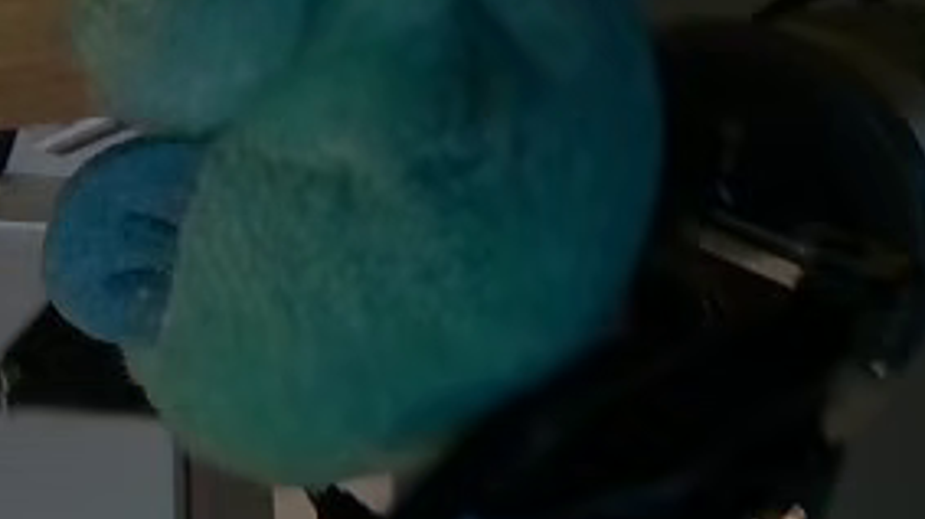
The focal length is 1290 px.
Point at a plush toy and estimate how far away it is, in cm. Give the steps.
Position in the image: (370, 213)
Edges: (92, 79), (657, 145)
Size in the image = √((657 - 92)² + (145 - 79)²) = 569 px
Actual size ≈ 4.7 cm
Distance from the camera = focal length × actual size / size in the image = 1290 × 4.7 / 569 = 10.7 cm
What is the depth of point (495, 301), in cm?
10.2
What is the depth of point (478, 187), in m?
0.098
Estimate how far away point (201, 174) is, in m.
0.105
